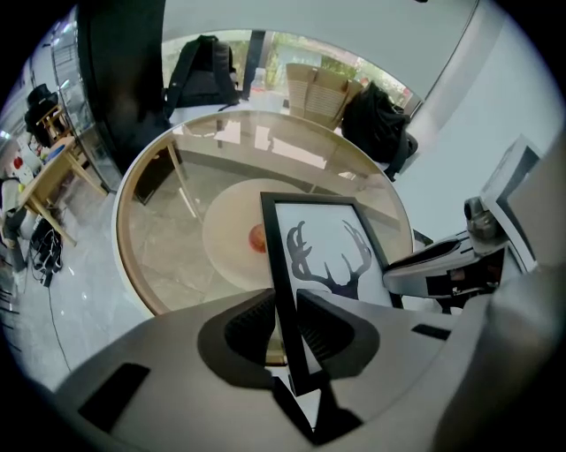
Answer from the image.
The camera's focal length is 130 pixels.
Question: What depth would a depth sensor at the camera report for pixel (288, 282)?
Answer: about 11.0 centimeters

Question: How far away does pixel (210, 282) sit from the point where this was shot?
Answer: about 47.1 centimeters

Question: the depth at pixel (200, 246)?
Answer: about 52.3 centimeters

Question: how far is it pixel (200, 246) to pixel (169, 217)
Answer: about 25.1 centimeters

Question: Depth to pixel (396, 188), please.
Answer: about 62.9 centimeters

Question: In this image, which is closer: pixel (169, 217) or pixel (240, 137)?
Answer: pixel (240, 137)

